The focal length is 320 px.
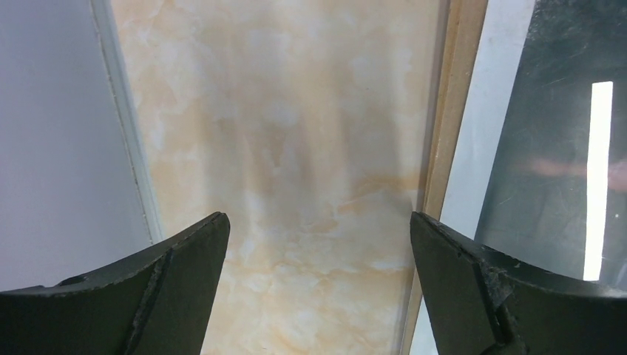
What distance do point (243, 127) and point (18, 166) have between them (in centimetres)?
12.8

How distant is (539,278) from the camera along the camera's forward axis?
0.238ft

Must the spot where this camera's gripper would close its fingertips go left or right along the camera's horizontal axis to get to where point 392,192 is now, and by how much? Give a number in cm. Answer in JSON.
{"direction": "right", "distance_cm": 3.5}

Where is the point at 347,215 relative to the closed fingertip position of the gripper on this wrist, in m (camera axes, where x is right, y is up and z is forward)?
(0.015, 0.000, 0.014)

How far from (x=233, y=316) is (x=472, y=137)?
170mm

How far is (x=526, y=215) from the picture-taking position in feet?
0.455

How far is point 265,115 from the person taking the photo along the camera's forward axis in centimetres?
16.2

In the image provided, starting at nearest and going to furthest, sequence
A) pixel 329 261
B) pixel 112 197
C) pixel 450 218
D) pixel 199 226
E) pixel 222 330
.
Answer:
pixel 199 226
pixel 450 218
pixel 329 261
pixel 222 330
pixel 112 197

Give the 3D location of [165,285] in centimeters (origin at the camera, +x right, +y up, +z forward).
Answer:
(-4.2, -2.9, 8.7)

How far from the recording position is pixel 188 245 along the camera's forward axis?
101 mm

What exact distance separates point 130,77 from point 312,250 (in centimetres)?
13.9

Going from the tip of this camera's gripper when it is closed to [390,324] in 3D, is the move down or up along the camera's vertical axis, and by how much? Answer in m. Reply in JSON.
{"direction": "down", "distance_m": 0.059}

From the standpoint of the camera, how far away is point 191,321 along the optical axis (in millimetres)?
105

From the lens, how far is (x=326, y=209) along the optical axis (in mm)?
165

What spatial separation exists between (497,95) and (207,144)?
14.2 centimetres

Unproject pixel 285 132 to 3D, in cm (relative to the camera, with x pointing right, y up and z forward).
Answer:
(-1.7, 2.3, 16.1)

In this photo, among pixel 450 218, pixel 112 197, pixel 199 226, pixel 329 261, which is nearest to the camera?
pixel 199 226

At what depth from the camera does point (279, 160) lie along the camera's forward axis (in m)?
0.165

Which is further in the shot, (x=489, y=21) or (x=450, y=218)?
(x=450, y=218)

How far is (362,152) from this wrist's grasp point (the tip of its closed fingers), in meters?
0.038

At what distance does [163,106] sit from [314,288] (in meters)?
0.132

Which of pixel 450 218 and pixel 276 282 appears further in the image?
pixel 276 282

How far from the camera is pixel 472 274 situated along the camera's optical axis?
0.285 feet

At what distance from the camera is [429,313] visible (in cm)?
12.1

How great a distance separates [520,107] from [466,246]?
70 mm

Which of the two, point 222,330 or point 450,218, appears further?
point 222,330

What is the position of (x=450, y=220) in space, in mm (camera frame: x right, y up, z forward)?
(61, -20, 148)
